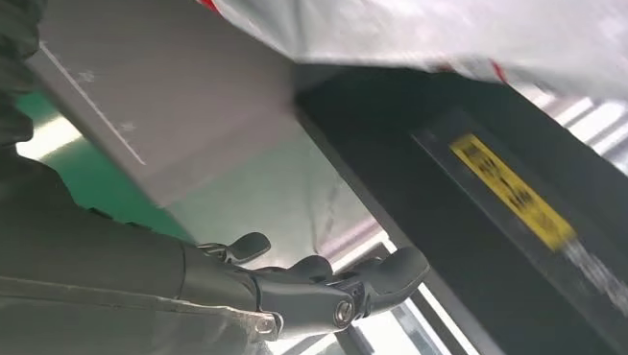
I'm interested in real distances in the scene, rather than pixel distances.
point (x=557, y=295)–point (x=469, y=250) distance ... 0.053 m
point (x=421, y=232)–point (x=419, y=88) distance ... 0.113 m
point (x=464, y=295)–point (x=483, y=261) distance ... 0.025 m
